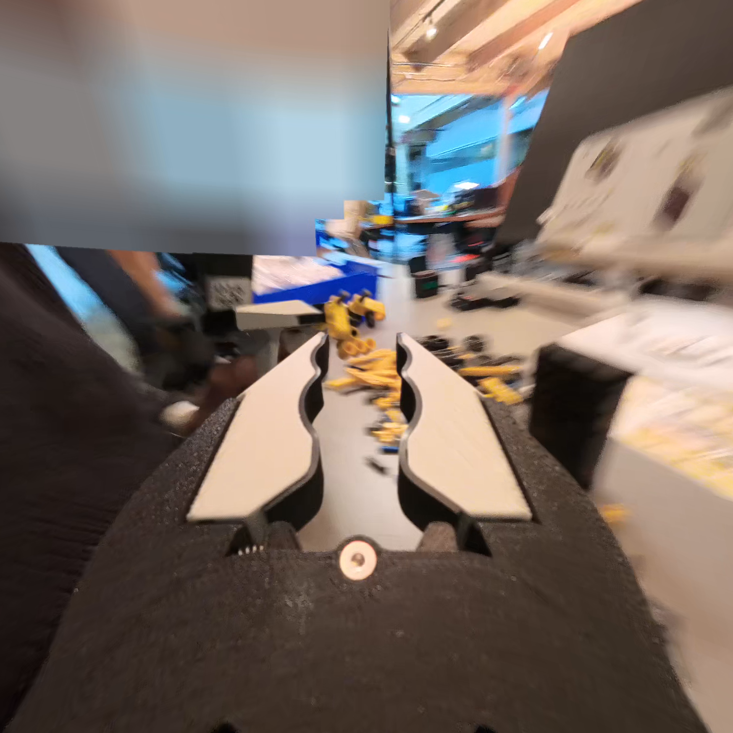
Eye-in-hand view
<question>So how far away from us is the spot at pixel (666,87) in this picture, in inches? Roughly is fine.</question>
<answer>13 in</answer>
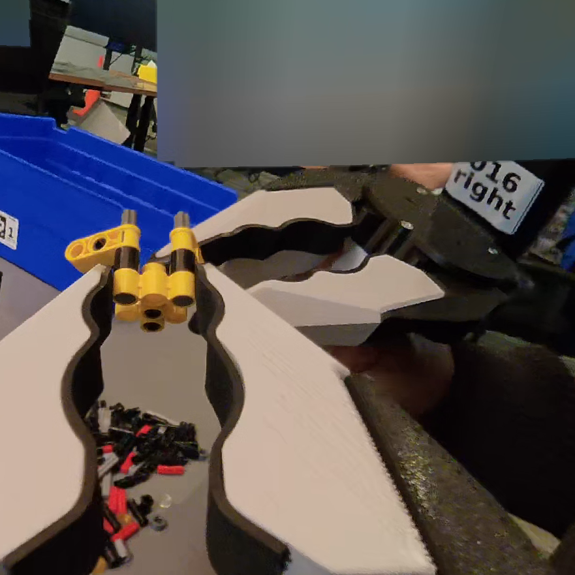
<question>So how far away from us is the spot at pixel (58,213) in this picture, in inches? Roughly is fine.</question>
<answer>16 in</answer>
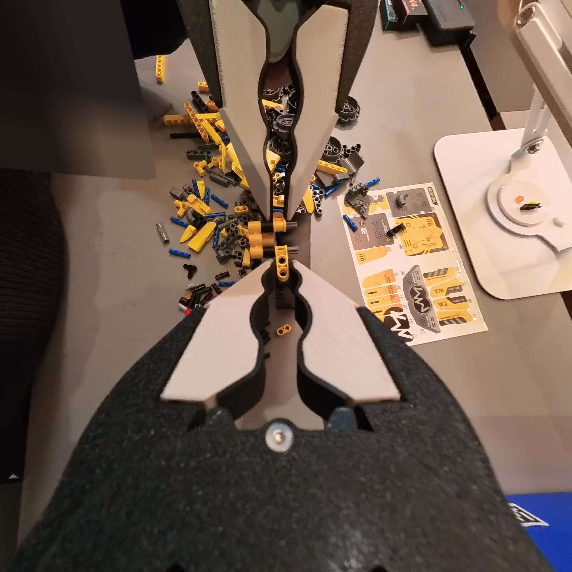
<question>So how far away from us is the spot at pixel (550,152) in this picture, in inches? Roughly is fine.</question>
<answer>13 in</answer>
